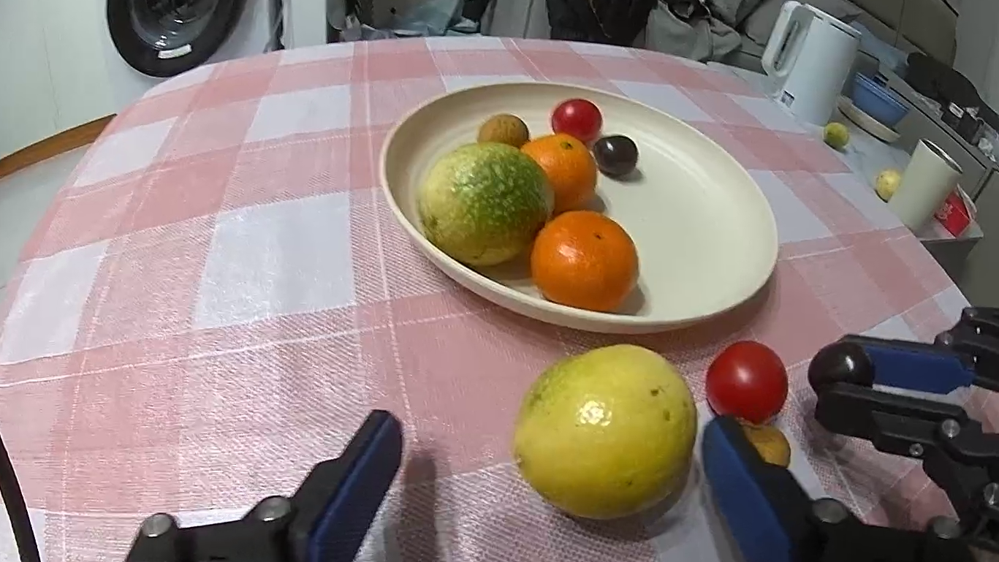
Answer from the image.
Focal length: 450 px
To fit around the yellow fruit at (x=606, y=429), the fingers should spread 4.6 centimeters.
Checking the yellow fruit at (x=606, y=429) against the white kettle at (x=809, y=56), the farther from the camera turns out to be the white kettle.
